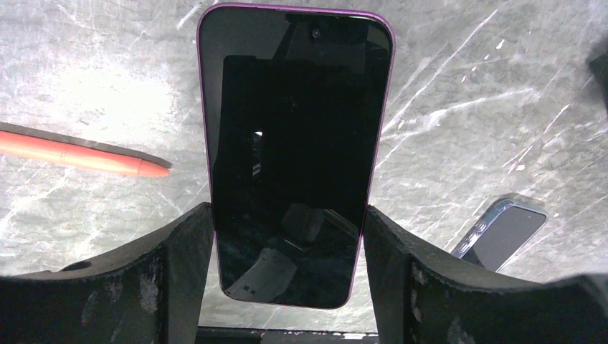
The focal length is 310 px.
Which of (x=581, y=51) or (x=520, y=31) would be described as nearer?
(x=520, y=31)

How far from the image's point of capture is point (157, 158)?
0.193 m

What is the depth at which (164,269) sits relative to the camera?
0.299ft

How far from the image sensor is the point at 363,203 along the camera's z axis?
13.7cm

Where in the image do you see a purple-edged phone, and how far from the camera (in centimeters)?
(294, 136), 12.4 centimeters

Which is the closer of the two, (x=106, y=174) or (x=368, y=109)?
(x=368, y=109)

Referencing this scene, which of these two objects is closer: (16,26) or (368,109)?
(368,109)

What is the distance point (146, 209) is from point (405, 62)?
198 millimetres

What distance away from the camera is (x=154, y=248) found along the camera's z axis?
0.292ft

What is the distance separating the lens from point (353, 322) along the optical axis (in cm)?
35.9

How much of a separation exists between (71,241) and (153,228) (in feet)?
0.175

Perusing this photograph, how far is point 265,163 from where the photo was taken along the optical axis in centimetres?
13.0

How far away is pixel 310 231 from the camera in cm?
14.5

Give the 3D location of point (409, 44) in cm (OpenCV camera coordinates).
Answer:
(6.6, -8.1, 19.1)

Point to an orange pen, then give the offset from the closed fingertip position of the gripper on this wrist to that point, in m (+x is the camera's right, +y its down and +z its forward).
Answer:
[78, 155], offset (-0.120, -0.028, 0.023)

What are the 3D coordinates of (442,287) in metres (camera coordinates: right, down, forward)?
(0.029, 0.024, 0.064)

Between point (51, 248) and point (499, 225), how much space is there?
0.379 meters

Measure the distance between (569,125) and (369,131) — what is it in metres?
0.253

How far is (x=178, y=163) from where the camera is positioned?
7.78 inches
